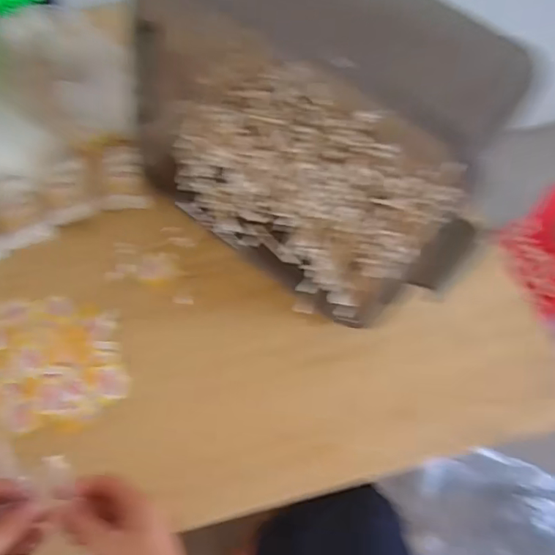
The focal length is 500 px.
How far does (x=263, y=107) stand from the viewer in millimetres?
627

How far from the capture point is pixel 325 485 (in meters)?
0.498

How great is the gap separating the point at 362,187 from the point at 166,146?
9.25 inches

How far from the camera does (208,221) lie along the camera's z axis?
0.617 meters

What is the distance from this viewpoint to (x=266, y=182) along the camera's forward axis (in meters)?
0.615

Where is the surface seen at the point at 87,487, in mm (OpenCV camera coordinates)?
(-148, 163, 358)

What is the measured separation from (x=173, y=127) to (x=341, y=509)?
1.538 feet

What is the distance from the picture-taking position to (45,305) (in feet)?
1.739

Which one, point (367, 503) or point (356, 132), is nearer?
point (367, 503)

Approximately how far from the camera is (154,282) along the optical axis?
0.567m

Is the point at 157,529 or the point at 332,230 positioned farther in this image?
the point at 332,230

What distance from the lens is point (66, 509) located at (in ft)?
1.134

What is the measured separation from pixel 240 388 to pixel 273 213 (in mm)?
212

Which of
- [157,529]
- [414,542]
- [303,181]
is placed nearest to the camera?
[157,529]

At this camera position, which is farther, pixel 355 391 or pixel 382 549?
pixel 355 391

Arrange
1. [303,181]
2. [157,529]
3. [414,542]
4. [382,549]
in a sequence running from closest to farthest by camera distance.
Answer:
1. [157,529]
2. [382,549]
3. [303,181]
4. [414,542]

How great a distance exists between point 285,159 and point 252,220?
75 mm

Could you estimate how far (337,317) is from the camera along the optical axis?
1.874 ft

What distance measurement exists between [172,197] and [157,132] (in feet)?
0.243

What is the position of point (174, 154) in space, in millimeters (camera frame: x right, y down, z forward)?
(-131, -150, 644)

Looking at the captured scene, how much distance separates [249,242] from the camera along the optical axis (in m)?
0.610

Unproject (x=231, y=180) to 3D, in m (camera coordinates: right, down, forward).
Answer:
(-0.058, -0.112, 0.623)

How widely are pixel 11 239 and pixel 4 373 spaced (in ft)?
0.523
